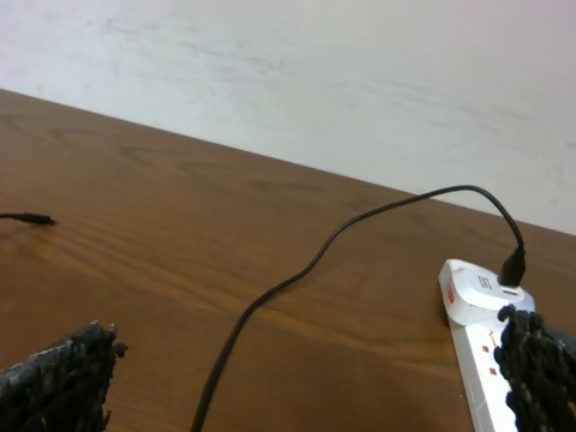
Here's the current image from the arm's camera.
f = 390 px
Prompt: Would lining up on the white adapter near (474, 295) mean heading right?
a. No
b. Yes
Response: b

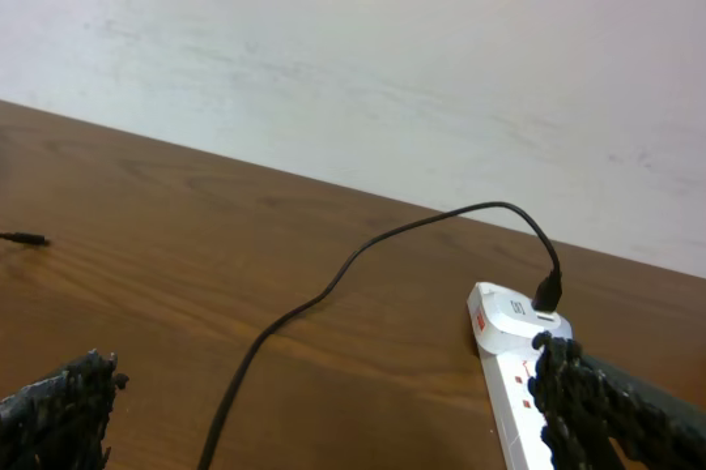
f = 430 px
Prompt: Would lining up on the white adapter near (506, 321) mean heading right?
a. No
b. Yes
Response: b

